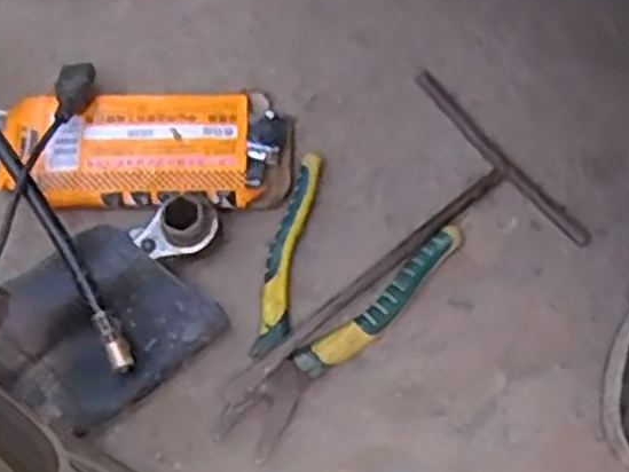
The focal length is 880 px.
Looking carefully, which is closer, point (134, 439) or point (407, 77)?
point (134, 439)

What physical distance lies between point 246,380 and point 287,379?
24 millimetres

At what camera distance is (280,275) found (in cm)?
54.1

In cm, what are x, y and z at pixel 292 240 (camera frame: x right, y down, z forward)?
(-1.4, 0.3, 55.3)

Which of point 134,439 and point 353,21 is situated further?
point 353,21

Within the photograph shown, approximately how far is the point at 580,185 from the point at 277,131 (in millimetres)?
202

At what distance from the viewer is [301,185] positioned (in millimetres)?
565

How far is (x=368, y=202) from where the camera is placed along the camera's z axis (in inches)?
22.92

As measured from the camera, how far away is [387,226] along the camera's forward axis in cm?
57.9

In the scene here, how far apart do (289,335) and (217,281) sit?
0.062 metres

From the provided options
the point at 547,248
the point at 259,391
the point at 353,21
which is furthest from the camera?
the point at 353,21

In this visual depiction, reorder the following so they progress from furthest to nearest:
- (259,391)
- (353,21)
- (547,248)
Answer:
1. (353,21)
2. (547,248)
3. (259,391)

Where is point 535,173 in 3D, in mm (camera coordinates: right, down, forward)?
(146, -41, 590)

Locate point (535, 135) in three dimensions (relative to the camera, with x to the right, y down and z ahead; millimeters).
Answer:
(149, -68, 603)

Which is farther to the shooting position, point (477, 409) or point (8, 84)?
point (8, 84)

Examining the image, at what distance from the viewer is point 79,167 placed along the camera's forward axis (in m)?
0.559

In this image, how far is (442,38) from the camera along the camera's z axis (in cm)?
62.9

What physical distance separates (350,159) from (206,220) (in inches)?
4.46

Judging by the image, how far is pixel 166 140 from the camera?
0.565 meters

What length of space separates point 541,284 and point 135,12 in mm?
335

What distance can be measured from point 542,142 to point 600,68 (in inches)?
3.08

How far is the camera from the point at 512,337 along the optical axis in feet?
1.812

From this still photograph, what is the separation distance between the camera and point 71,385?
0.520 meters
